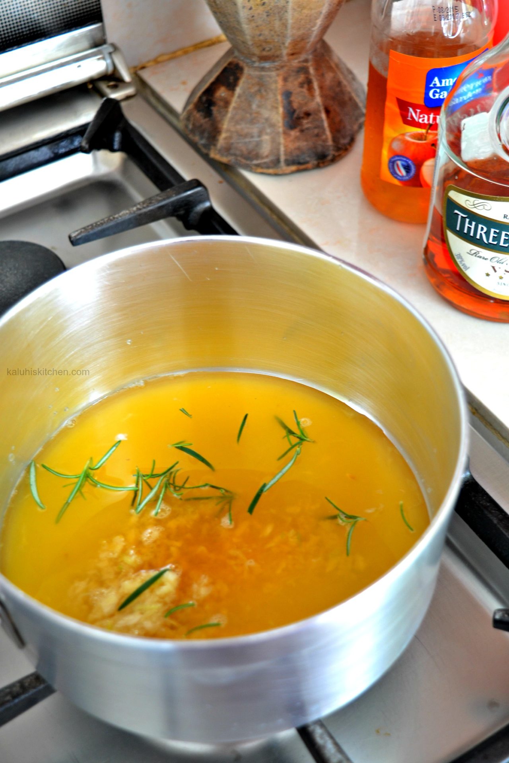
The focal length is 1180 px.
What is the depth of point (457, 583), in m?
0.73
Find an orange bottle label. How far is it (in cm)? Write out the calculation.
Location: (415, 115)
Endpoints: (398, 184), (430, 59)
Size in pixels = √((430 − 398)² + (184 − 59)²) = 129 px
Real size ≈ 9.0 cm
Depth = focal length × real size ÷ size in pixels = 1180 × 9.0 ÷ 129 = 82.3 cm
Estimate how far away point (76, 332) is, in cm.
78.8
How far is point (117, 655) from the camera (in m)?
0.56
